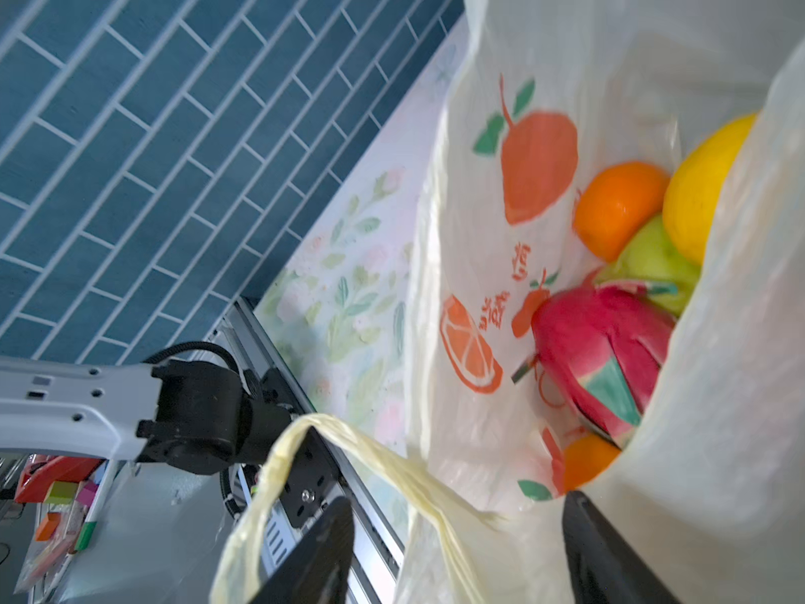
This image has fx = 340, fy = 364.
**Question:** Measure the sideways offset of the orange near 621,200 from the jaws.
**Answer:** 12.7 cm to the right.

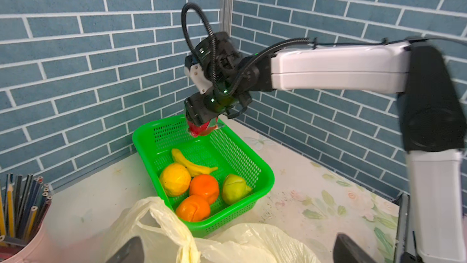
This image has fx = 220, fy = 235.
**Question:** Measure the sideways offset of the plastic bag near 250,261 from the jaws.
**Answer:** 2.0 cm to the right.

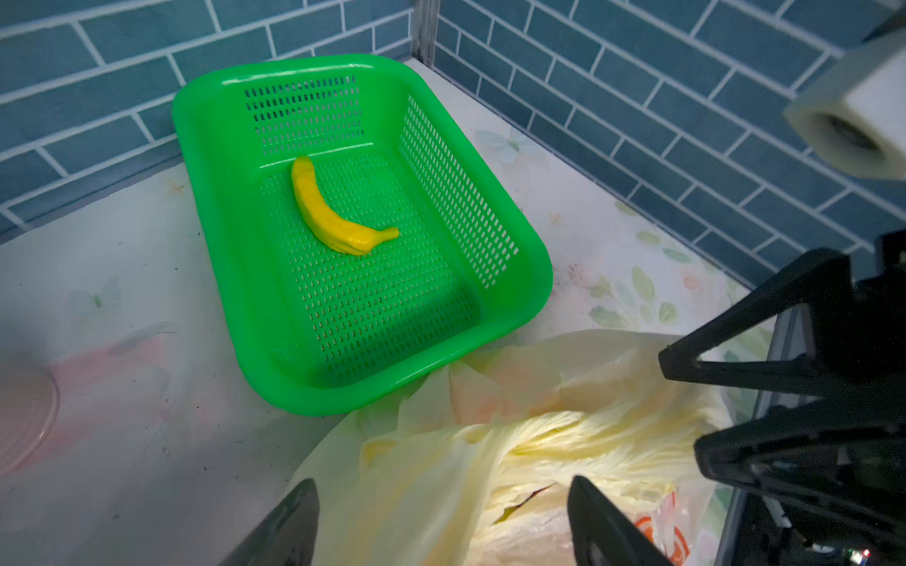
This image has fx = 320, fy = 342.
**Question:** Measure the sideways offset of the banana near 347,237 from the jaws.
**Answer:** 9.9 cm to the left.

